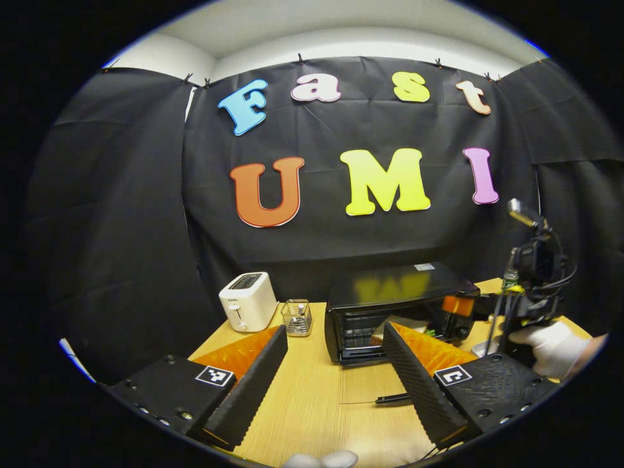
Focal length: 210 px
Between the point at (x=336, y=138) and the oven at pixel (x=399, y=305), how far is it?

71.9 cm

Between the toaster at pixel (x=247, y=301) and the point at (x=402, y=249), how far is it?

55.3 cm

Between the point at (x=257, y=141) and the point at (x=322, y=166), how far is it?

31.6 cm

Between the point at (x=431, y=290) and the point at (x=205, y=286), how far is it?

86.6 cm

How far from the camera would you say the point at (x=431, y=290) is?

34.0 cm

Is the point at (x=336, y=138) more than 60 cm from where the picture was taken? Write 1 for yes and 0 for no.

1

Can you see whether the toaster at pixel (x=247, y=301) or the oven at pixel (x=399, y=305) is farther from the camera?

The toaster

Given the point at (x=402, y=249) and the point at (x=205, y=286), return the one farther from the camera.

The point at (x=205, y=286)

